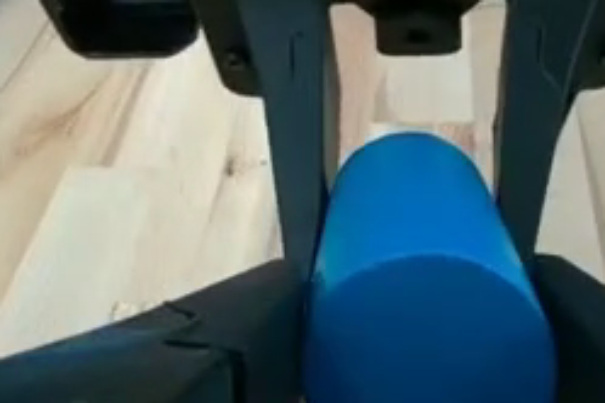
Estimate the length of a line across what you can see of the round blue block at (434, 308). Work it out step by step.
Real span ~ 2.6 cm
Edges: (312, 308), (540, 308)
Apparent span = 540 - 312 = 228 px
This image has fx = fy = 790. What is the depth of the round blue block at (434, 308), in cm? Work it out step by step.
Distance from the camera = focal length * real span / apparent span = 790 * 2.6 / 228 = 9.0 cm
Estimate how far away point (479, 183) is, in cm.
12.6
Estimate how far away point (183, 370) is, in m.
0.060
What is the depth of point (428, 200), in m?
0.108
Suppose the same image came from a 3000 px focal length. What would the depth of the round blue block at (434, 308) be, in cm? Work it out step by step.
Distance from the camera = focal length * real span / apparent span = 3000 * 2.6 / 228 = 34.2 cm
